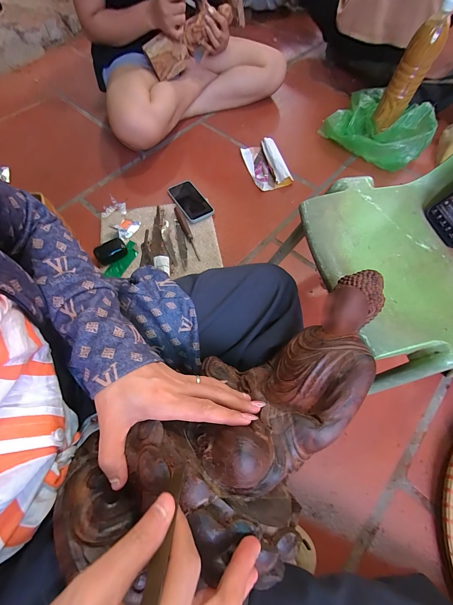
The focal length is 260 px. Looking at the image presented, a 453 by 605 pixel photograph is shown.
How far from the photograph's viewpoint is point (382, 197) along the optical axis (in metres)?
0.42

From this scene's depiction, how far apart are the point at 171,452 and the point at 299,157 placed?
0.98 m

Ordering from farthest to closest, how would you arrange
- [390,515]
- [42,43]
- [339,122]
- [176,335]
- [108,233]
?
[42,43] > [339,122] > [108,233] > [390,515] > [176,335]

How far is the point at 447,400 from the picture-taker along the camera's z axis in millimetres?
519

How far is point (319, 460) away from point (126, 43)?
1181 millimetres

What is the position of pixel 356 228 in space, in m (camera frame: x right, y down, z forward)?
(0.196, -0.112, 0.388)

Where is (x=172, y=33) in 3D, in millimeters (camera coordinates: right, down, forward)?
(-142, -703, 673)

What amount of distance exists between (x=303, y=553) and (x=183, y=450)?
12.72 inches

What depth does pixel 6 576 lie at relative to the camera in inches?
9.29

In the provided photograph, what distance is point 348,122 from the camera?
32.20 inches

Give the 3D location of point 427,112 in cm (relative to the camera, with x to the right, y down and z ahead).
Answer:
(57.2, -53.8, 73.1)

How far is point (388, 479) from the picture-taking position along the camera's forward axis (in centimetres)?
46.6

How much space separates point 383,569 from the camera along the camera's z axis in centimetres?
41.0

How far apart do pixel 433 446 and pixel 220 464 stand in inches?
19.70

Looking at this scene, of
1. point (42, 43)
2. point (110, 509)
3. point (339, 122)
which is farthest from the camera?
point (42, 43)

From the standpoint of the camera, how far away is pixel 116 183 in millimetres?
775

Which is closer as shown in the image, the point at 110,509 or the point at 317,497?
the point at 110,509

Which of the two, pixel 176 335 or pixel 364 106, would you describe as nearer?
pixel 176 335

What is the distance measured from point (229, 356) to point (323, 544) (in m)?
0.36

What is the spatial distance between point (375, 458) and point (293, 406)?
340 millimetres

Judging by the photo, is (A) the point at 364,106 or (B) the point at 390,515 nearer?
(B) the point at 390,515

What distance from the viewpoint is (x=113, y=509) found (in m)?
0.22

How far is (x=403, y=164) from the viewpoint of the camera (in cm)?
75.2
